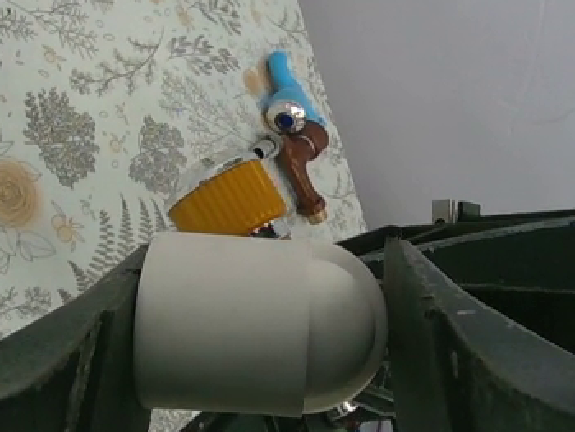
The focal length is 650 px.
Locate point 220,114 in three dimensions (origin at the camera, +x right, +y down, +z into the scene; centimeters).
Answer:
(-5.9, -9.0, 56.3)

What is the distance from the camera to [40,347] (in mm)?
88

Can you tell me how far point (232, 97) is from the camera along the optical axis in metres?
0.587

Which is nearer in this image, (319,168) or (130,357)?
(130,357)

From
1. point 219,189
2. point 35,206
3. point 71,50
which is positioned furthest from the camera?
point 71,50

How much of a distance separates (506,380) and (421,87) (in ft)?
2.480

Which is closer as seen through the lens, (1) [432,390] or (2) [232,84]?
(1) [432,390]

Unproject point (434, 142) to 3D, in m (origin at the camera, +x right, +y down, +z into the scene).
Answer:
(0.184, -0.093, 0.804)

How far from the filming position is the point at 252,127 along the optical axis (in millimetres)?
606

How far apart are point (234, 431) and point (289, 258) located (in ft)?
1.282

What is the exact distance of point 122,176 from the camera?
0.437 metres

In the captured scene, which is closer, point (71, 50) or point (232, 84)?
point (71, 50)

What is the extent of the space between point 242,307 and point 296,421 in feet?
1.456

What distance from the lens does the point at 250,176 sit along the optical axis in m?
0.214

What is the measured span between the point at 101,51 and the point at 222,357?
38.0cm

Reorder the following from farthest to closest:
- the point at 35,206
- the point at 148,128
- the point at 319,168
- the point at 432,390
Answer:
the point at 319,168, the point at 148,128, the point at 35,206, the point at 432,390

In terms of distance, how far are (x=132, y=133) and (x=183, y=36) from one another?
12.6 cm

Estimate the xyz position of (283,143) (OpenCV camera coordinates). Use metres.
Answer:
(-0.004, -0.069, 0.612)

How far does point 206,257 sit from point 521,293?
0.354ft

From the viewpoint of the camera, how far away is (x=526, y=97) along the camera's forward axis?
2.449ft

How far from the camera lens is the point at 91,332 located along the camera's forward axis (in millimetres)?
93

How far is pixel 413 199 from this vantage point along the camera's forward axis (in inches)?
32.85

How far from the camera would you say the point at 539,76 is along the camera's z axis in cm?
73.5
